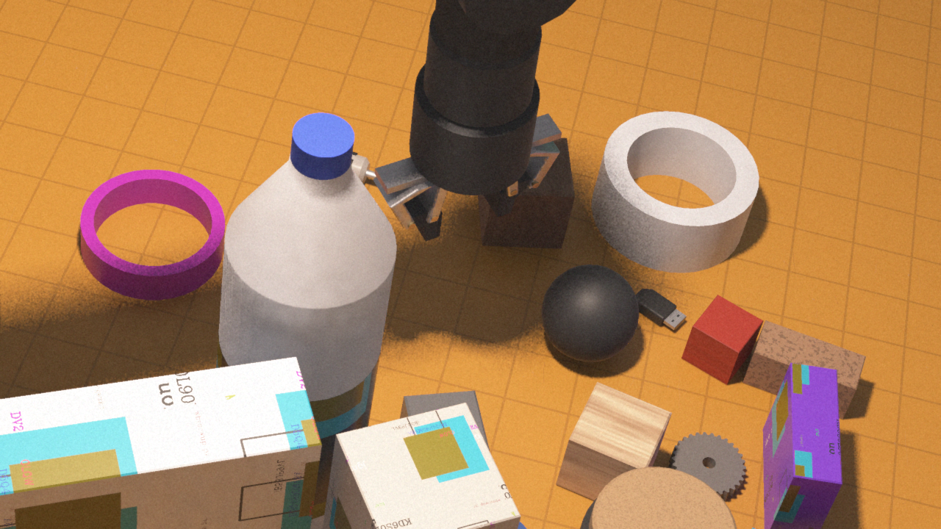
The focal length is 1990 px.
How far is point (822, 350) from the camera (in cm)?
128.1
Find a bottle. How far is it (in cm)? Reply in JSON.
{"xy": [312, 281], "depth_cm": 98.4}
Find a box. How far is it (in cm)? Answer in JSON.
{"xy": [804, 351], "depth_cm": 127.9}
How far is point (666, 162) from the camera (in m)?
1.40
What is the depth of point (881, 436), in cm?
128.4
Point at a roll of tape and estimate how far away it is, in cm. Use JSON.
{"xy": [685, 159], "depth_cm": 139.9}
